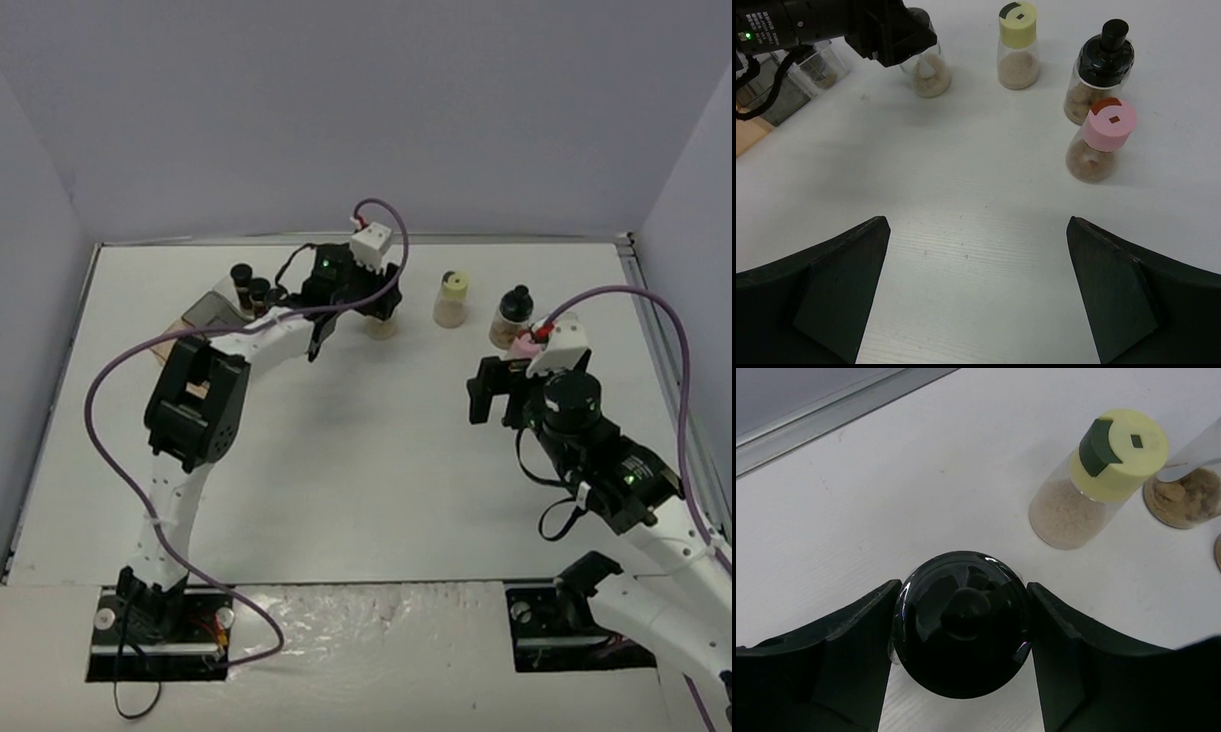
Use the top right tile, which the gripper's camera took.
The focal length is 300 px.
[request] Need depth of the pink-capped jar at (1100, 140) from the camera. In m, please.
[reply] I'd estimate 0.299m.
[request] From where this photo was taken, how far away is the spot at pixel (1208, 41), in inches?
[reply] Depth: 17.1in.
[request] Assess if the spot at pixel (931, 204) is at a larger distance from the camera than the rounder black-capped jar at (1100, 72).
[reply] yes
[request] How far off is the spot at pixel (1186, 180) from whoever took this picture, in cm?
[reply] It's about 36.6cm away.
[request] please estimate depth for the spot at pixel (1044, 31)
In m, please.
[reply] I'd estimate 0.480m.
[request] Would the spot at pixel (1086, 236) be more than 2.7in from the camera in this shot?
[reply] yes
